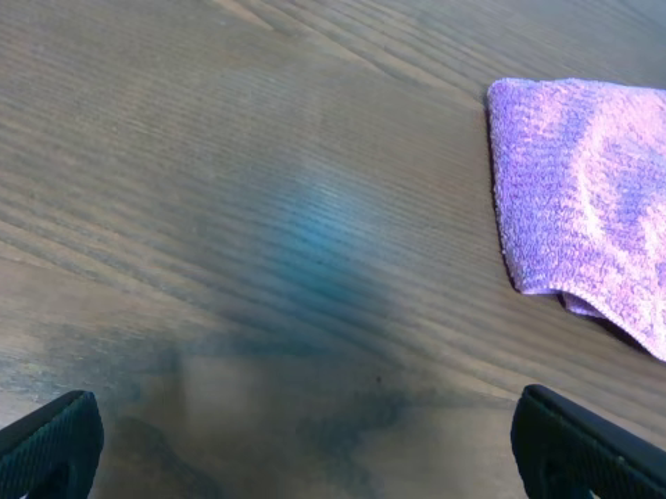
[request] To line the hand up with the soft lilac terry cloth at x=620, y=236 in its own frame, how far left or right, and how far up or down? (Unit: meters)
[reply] Right: 0.175 metres, down: 0.027 metres
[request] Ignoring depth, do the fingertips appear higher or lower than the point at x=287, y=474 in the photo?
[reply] Higher
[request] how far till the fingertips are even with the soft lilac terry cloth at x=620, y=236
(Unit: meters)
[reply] About 0.151 metres
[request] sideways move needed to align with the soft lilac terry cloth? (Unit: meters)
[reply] Right: 0.175 metres
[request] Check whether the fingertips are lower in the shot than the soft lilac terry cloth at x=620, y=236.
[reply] Yes
